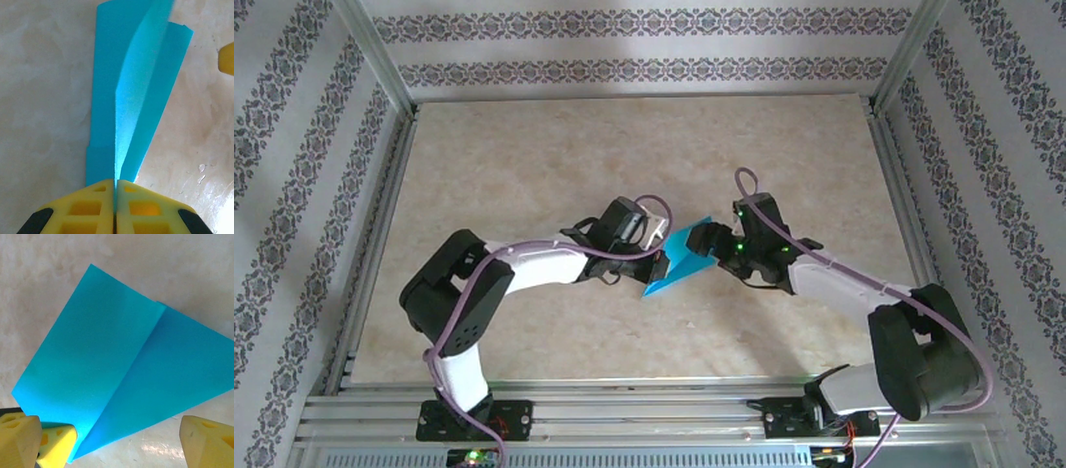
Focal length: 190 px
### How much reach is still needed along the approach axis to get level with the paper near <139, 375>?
4.6 centimeters

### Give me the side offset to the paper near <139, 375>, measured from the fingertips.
2.0 centimeters right

